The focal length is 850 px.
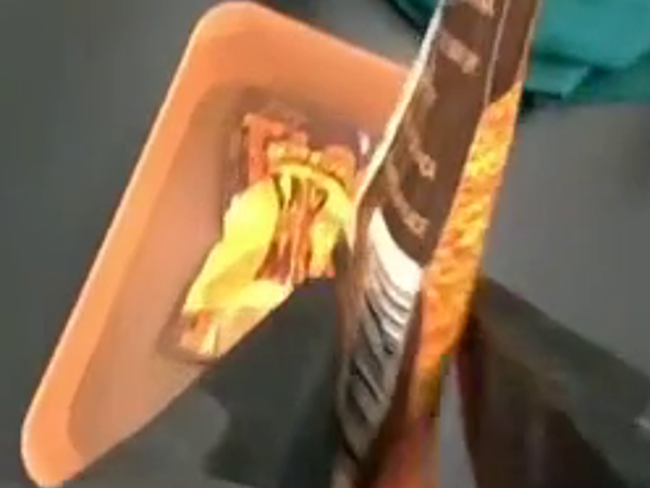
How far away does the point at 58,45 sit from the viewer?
0.366 metres

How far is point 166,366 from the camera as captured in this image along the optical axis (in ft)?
1.094

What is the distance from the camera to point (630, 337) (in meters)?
0.404

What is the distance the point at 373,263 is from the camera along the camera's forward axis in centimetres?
9.3

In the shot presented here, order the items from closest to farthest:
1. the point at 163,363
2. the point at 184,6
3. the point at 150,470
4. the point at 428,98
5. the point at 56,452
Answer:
1. the point at 150,470
2. the point at 428,98
3. the point at 56,452
4. the point at 163,363
5. the point at 184,6

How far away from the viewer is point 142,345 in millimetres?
336

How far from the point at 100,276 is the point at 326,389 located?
0.848 ft

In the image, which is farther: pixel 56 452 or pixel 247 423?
pixel 56 452

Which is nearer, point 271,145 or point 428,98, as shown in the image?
point 428,98

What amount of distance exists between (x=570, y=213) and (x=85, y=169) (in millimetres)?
226

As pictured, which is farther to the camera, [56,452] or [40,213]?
[40,213]

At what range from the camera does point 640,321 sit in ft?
1.333

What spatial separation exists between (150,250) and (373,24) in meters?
0.154

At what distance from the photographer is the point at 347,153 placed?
0.353 metres

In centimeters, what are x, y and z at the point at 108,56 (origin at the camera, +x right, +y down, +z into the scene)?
(-9.6, -8.3, 37.0)

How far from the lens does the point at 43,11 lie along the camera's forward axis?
36.7cm

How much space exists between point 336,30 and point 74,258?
15.9 cm

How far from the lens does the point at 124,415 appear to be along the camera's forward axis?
329mm

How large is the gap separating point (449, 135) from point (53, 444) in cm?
26.6

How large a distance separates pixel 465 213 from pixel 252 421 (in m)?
0.031

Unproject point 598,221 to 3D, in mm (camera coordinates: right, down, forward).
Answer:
(132, -11, 411)

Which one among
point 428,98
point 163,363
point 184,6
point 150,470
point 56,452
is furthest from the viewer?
point 184,6

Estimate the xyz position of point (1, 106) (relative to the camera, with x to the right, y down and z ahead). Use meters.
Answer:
(-0.137, -0.059, 0.356)
